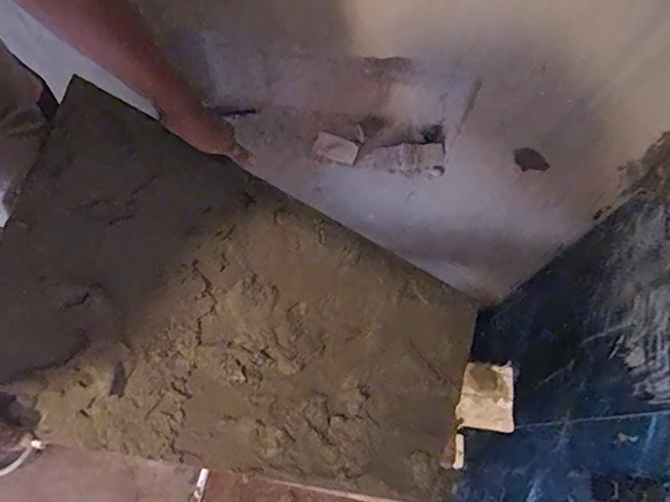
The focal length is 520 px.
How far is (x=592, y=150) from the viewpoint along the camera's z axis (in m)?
0.929

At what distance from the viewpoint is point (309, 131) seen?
1.125 metres

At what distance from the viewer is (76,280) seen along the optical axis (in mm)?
570

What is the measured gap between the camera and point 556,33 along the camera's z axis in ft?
2.484

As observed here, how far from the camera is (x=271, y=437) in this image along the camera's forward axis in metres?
0.718

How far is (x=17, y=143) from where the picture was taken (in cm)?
54.1

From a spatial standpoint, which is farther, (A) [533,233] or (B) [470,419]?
(A) [533,233]

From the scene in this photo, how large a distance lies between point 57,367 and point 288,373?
0.315 meters

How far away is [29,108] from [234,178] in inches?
10.64

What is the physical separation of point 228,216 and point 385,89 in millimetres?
520

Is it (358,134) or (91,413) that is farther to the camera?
(358,134)

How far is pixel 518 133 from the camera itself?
963 mm

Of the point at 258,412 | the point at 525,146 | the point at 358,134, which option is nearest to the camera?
the point at 258,412

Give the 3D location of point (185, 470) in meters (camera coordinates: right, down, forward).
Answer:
(-0.535, 0.776, 1.833)

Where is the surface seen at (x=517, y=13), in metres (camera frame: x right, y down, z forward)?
(0.234, -0.308, 0.686)

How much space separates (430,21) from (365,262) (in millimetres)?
380

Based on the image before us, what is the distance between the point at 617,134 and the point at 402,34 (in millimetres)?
408

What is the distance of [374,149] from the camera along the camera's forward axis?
3.648 ft

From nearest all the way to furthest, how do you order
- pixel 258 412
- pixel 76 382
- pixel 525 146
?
pixel 76 382, pixel 258 412, pixel 525 146

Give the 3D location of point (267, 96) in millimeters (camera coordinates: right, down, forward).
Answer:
(-149, -334, 1112)

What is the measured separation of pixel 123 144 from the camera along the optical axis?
2.064 ft

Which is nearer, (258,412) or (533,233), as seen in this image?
(258,412)

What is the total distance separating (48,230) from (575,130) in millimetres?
824
